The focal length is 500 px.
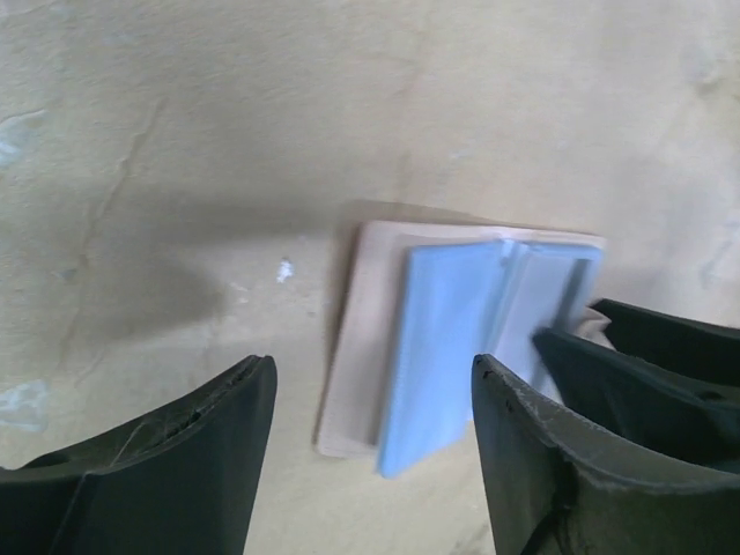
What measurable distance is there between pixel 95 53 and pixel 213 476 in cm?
10.2

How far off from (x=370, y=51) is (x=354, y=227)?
5.8cm

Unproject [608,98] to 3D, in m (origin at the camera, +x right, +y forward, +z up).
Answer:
(0.112, 0.227, 0.084)

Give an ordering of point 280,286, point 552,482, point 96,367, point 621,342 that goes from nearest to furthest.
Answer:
point 552,482 → point 96,367 → point 280,286 → point 621,342

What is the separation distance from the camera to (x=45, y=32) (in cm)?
11.7

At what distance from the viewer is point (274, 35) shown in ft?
0.47

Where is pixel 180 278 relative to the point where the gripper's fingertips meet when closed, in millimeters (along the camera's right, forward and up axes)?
(-58, 6, 26)

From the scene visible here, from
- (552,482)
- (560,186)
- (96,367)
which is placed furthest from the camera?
(560,186)

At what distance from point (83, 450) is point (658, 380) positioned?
19.9 centimetres

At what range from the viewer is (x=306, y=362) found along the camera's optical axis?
192 mm

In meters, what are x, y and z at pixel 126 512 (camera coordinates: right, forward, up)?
(-0.032, 0.067, -0.031)

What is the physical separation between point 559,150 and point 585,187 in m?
0.03

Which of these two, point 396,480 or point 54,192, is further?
point 396,480

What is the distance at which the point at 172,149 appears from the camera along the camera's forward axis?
140 millimetres

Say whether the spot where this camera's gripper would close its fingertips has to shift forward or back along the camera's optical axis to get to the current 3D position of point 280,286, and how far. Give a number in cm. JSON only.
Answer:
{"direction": "forward", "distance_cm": 2.5}

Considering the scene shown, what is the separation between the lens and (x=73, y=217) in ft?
0.44

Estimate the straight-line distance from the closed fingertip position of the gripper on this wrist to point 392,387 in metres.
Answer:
0.07

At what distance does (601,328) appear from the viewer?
0.28 m

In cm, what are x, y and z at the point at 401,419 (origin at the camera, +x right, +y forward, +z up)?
(1.5, 22.5, -6.4)

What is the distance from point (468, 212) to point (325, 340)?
0.260 ft

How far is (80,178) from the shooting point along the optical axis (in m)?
0.13

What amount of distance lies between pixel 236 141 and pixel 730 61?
285 millimetres

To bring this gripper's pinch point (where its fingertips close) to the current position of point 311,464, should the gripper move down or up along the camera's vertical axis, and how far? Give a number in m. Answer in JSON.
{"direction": "down", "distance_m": 0.054}

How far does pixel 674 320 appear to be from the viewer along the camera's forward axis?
0.24 m

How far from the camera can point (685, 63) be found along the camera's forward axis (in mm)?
247

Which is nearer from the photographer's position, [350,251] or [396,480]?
[350,251]

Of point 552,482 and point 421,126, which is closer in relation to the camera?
point 552,482
